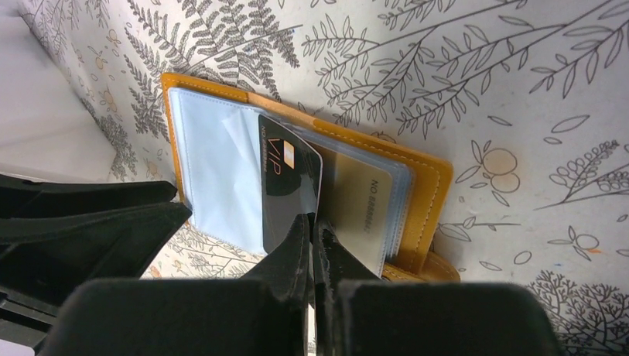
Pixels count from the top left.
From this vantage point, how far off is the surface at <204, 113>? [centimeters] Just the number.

17.2

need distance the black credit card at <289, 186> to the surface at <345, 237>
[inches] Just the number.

1.4

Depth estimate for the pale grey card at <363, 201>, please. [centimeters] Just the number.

13.0

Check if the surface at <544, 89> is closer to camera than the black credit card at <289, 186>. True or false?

True

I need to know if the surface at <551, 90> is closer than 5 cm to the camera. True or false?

False

